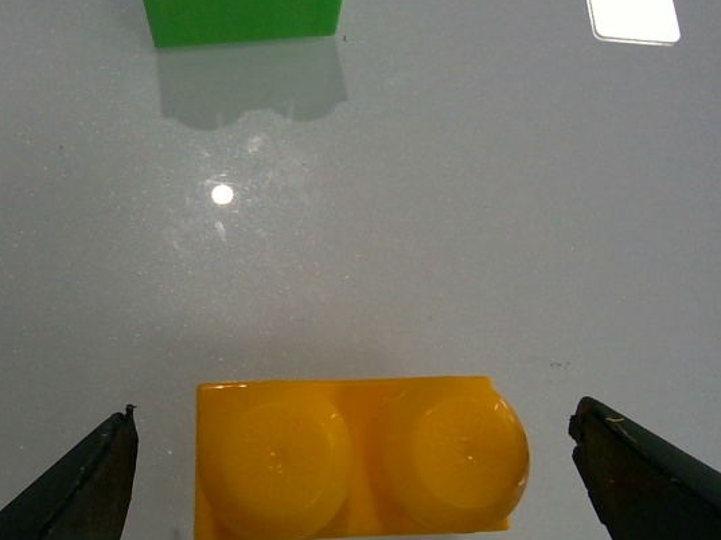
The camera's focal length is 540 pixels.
Which direction and how far sideways to align the fingertips with the small yellow-orange two-stud plastic brick at <359, 462> in cm? Answer in JSON. Positive means left. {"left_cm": -0.4}
State the up/down offset of the small yellow-orange two-stud plastic brick at <359, 462> from the gripper's pointing line in the gripper's frame. In cm, please. Answer in JSON. Count up as positive. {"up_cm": -0.7}
How far from the camera would you say the small yellow-orange two-stud plastic brick at <359, 462> is in cm? Answer in JSON. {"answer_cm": 9.9}
